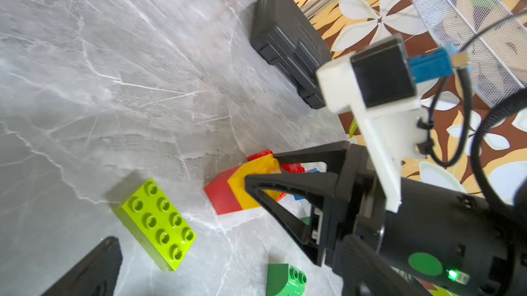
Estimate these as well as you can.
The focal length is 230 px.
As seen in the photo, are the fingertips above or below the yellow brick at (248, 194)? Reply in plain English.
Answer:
The fingertips appear below the yellow brick at (248, 194) in the photo.
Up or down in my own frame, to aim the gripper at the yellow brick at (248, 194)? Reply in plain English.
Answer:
In the tool frame, pointing straight at the yellow brick at (248, 194) requires the gripper to move down.
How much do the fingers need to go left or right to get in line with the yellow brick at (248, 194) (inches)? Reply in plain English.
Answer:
The TCP must translate sideways to align with the yellow brick at (248, 194), by 0.7 inches right.
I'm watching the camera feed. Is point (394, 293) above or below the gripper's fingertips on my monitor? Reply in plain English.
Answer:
In the picture, point (394, 293) is below the gripper's fingertips.
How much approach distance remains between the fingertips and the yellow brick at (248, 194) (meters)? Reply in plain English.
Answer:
The gripper's remaining advance to be level with the yellow brick at (248, 194) is 0.096 meters.
